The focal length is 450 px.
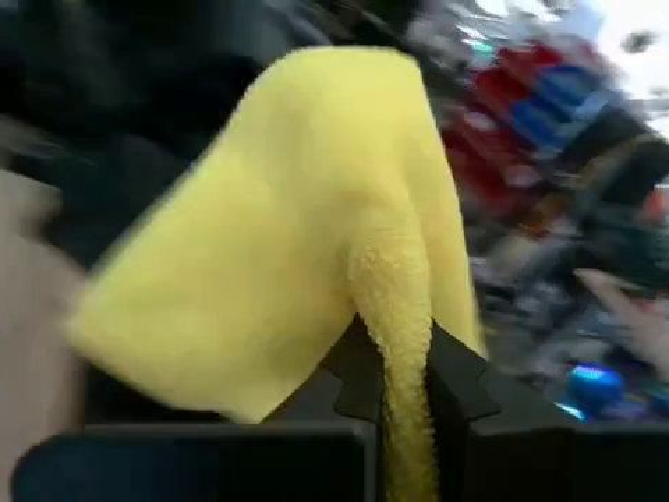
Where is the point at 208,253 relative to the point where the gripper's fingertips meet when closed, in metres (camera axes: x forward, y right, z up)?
(0.005, -0.046, 0.018)

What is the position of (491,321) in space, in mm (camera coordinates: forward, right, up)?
(2905, 1023, -459)

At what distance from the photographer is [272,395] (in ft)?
0.36

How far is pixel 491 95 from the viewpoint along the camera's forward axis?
2824mm

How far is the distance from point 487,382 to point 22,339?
33.1 centimetres

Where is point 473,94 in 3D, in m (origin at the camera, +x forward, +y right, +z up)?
(2.872, 0.894, 1.006)

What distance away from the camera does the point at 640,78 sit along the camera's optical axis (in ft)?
9.38

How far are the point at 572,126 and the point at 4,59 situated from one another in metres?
3.03

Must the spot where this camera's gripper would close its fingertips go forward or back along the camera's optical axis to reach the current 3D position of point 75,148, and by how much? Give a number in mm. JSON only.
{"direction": "forward", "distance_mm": 60}

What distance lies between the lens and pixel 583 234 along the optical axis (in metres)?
2.66

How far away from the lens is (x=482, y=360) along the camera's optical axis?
75 millimetres

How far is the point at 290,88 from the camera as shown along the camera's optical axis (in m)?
0.11

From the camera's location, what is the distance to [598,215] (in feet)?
8.60

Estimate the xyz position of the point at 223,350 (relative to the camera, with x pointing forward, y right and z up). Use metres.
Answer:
(0.113, -0.027, -0.025)

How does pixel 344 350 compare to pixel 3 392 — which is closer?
pixel 344 350

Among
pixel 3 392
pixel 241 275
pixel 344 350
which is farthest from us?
pixel 3 392

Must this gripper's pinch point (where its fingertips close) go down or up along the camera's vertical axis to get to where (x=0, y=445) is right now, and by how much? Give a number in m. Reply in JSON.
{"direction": "down", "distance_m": 0.088}

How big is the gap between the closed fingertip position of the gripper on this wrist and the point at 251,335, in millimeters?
35

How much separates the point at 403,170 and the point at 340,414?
62 millimetres

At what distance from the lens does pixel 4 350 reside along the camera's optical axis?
0.957 ft

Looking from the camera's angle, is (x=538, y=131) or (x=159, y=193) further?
(x=538, y=131)

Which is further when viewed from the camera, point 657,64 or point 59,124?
point 657,64

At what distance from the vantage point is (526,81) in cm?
273.6

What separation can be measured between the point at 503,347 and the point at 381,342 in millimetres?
3041

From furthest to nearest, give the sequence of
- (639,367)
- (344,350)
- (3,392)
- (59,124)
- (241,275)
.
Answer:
(639,367), (3,392), (59,124), (241,275), (344,350)

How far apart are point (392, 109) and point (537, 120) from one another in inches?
118.13

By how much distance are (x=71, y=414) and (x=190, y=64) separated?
0.23m
